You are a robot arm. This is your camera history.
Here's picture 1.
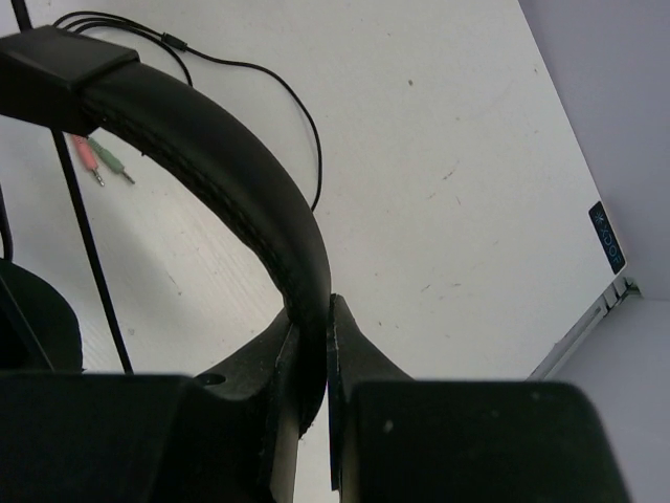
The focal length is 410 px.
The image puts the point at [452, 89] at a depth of 48 centimeters.
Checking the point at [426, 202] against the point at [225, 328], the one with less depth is the point at [225, 328].
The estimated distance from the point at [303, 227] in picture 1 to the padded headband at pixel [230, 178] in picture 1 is 3 centimeters.
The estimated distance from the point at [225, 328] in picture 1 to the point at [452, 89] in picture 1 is 37 centimeters.
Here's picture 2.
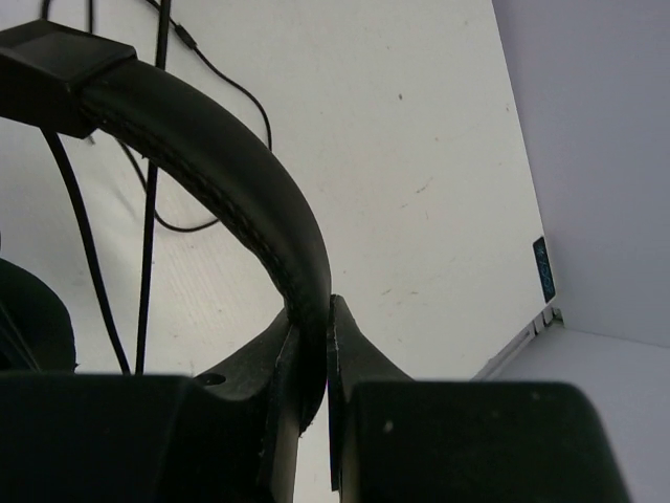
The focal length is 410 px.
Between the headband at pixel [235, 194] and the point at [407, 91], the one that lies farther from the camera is the point at [407, 91].
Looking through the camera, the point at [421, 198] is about 50 centimeters away.
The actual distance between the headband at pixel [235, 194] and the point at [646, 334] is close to 72 centimeters.
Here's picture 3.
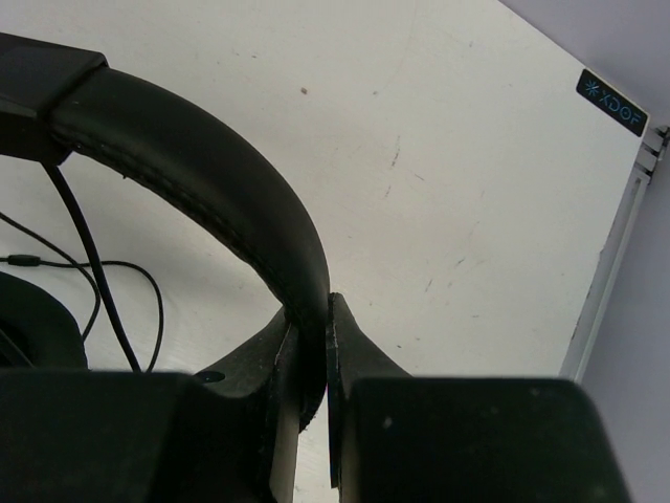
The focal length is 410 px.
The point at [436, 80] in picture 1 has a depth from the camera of 47 centimeters.
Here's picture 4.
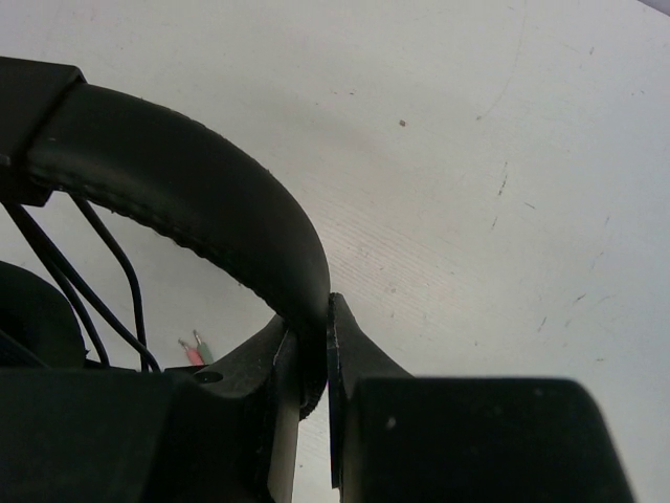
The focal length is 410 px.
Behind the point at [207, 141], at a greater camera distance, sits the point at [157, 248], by 29 centimeters.
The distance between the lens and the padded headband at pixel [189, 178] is 8 centimeters.
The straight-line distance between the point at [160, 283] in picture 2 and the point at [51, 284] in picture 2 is 8 centimeters.
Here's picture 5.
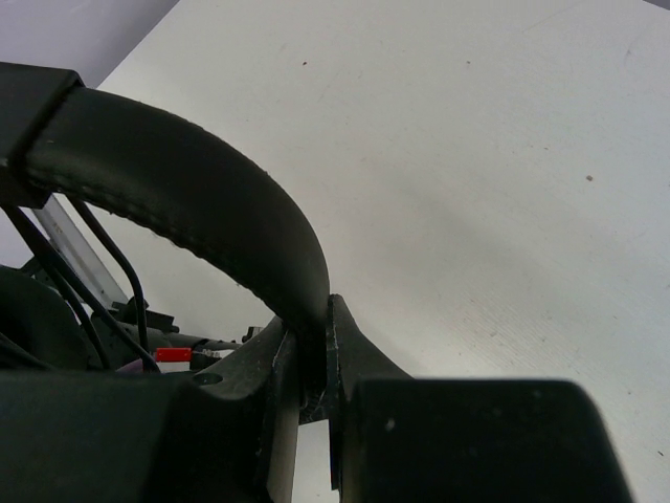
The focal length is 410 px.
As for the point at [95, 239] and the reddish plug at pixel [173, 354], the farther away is the point at [95, 239].
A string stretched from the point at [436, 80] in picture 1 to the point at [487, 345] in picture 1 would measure 32 centimeters.
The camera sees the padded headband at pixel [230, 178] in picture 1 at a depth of 9 centimeters.
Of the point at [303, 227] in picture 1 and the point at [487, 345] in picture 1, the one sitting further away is the point at [487, 345] in picture 1.
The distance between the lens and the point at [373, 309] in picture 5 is 46 centimeters.
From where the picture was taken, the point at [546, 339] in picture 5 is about 40 centimeters away.
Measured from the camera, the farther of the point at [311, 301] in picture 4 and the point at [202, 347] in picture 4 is the point at [202, 347] in picture 4.
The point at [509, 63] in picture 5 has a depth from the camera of 50 centimeters.
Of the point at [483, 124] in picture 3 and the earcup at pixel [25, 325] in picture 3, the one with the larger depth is the point at [483, 124] in picture 3.
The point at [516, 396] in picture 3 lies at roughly 3 centimeters from the camera.
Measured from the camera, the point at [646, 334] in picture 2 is 60 centimeters away.
